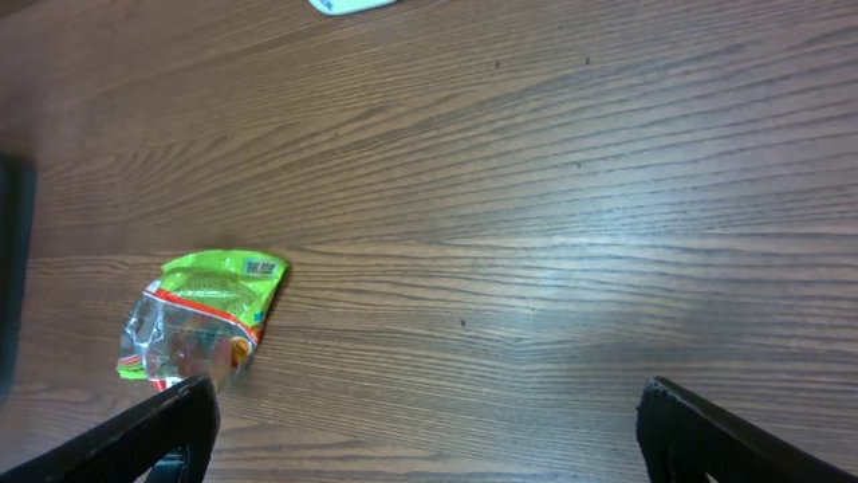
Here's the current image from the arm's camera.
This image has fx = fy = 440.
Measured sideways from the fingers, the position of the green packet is 202 millimeters to the left.
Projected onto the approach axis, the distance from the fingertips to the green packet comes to 238 millimeters.
